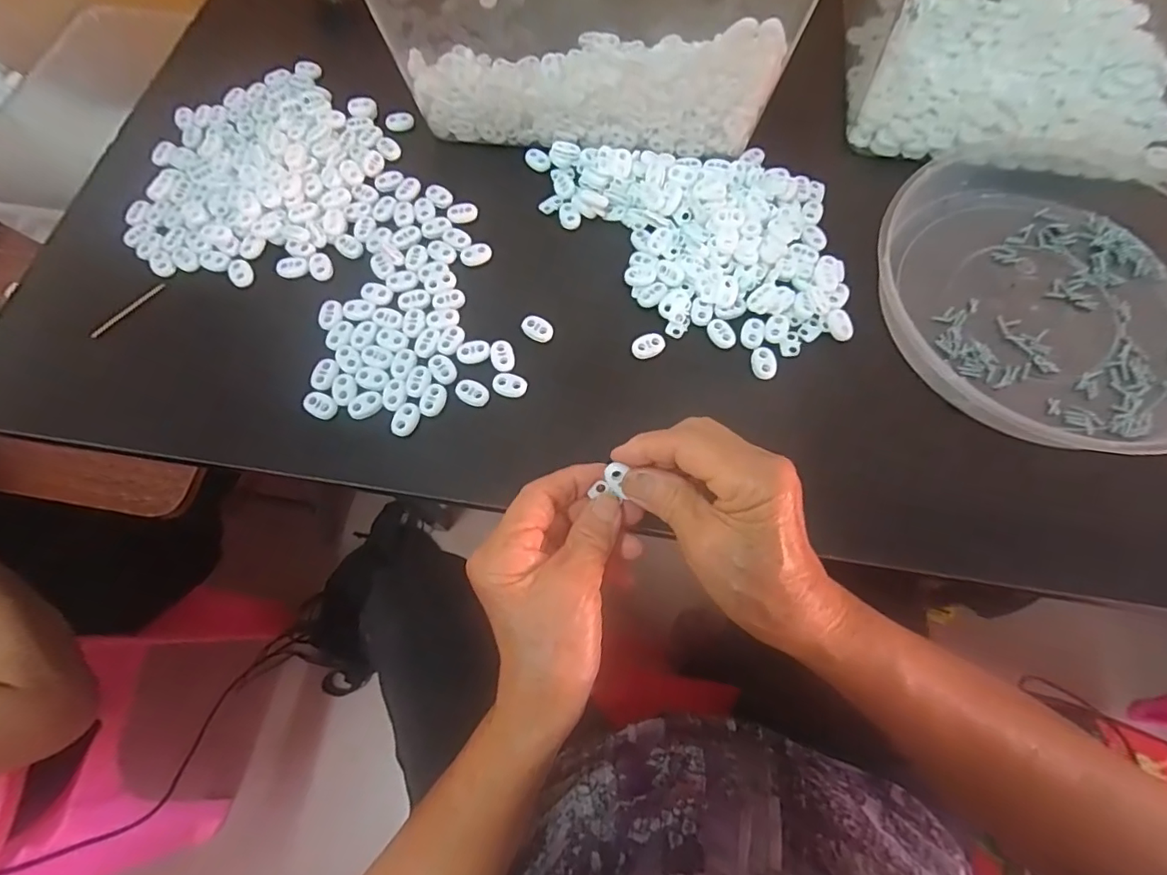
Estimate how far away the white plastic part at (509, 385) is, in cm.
35.6
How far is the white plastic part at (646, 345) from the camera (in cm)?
36.8
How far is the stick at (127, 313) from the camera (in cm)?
38.5
